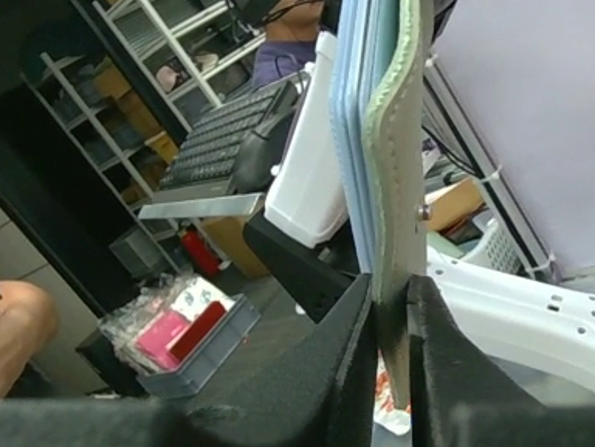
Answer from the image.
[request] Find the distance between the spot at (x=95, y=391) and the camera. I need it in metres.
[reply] 4.297 metres
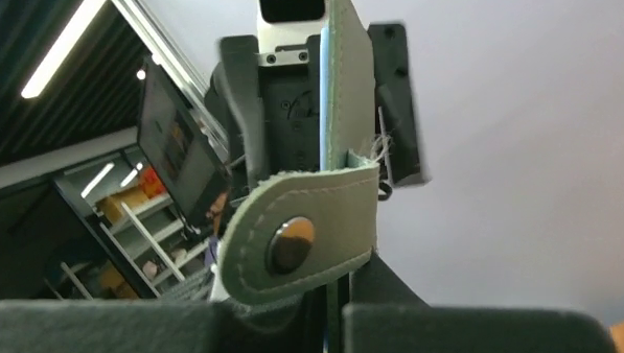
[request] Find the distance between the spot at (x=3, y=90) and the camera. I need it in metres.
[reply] 3.293 metres
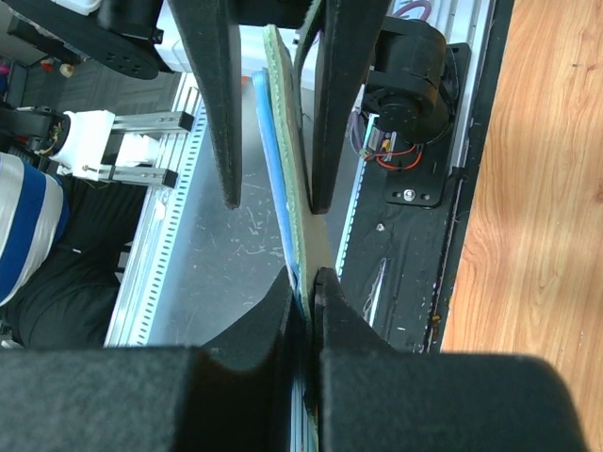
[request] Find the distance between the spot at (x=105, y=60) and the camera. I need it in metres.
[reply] 0.383 metres
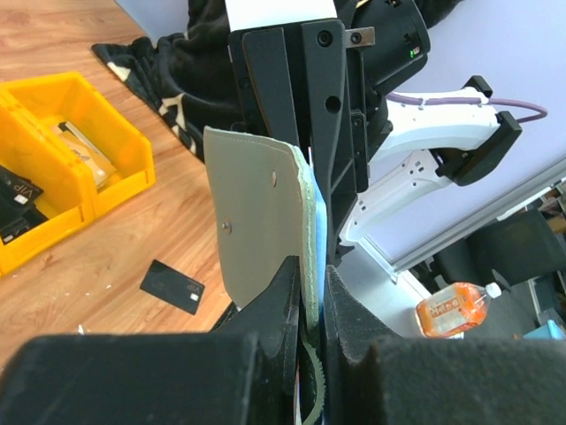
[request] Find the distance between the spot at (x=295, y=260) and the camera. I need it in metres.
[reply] 0.136 metres
